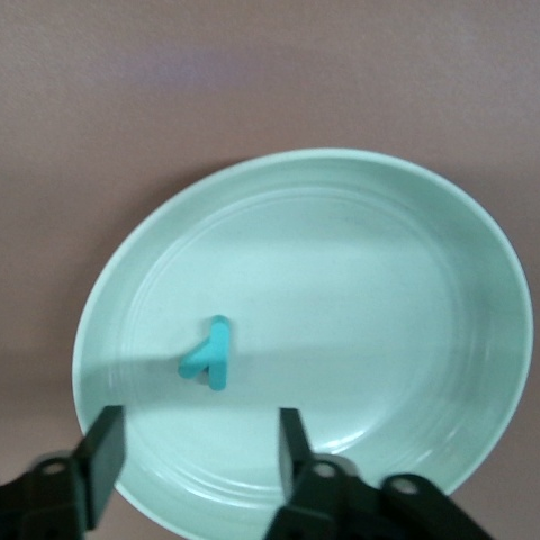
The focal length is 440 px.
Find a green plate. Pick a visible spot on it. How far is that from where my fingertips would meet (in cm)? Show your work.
Where the fingertips would meet: at (203, 430), depth ≈ 16.4 cm
Green plate: at (410, 260), depth ≈ 19.3 cm
Ahead = object depth - fingertip depth = 19.3 - 16.4 = 2.9 cm
Right of the fingertips ≈ 9.0 cm
Down from the fingertips ≈ -6.5 cm
Distance = sqrt(ahead^2 + right^2 + down^2) = sqrt(2.9^2 + 9.0^2 + (-6.5)^2) = 11.5 cm
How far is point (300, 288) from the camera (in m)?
0.195
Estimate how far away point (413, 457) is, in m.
0.223
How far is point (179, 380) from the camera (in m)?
0.205
